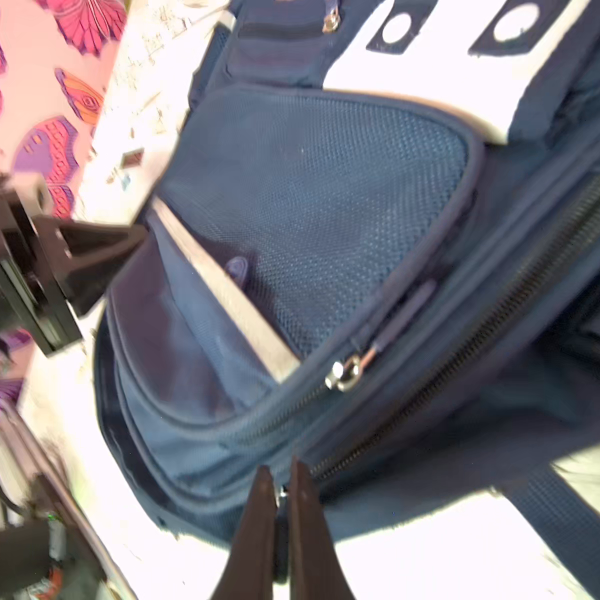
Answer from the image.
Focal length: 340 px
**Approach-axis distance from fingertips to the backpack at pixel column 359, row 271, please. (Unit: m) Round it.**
0.04 m from the fingertips.

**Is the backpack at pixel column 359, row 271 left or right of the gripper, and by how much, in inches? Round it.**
Roughly 1 in right for the backpack at pixel column 359, row 271.

